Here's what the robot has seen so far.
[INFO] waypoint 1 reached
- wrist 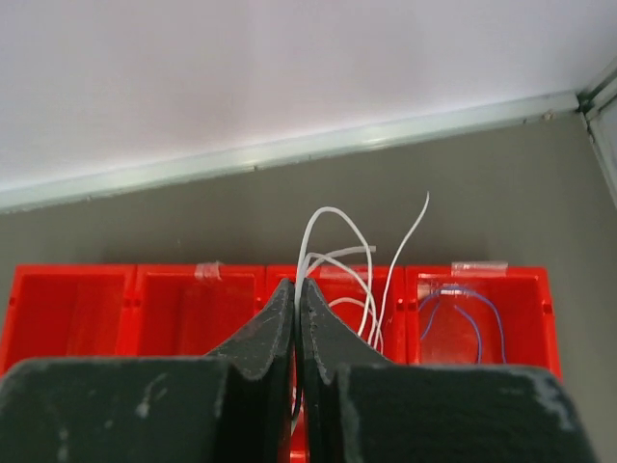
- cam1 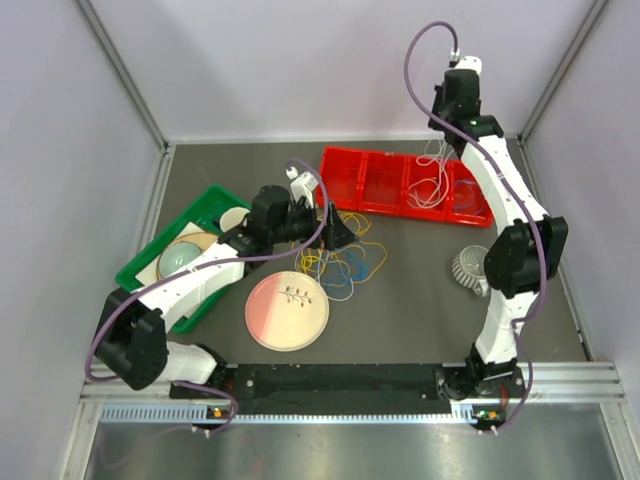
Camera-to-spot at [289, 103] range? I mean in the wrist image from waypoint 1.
400 millimeters
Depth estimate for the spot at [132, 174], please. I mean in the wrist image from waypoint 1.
465 millimeters
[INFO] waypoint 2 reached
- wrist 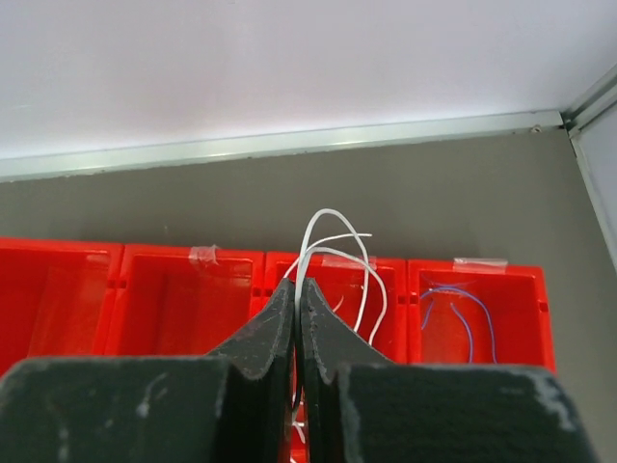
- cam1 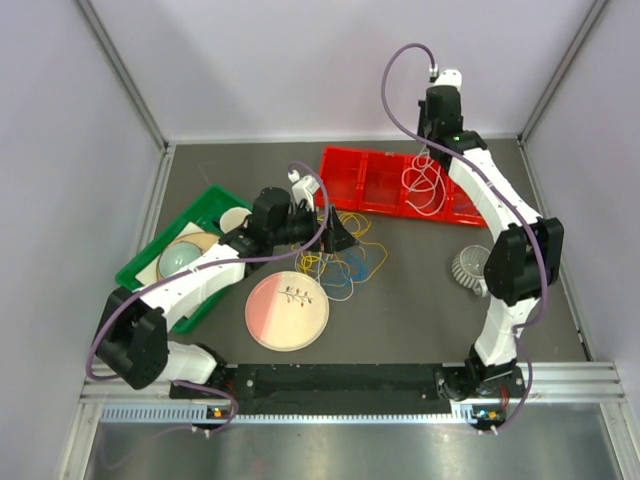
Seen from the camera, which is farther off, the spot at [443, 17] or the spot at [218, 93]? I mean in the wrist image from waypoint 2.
the spot at [218, 93]
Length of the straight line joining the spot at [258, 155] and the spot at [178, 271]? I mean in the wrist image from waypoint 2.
163 millimeters
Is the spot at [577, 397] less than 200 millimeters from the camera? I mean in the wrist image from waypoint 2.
no
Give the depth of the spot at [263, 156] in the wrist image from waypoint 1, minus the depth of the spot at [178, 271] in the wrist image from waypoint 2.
92 millimeters
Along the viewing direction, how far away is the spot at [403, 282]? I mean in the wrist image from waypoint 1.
323 millimeters
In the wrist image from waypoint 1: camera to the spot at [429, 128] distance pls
448 millimeters
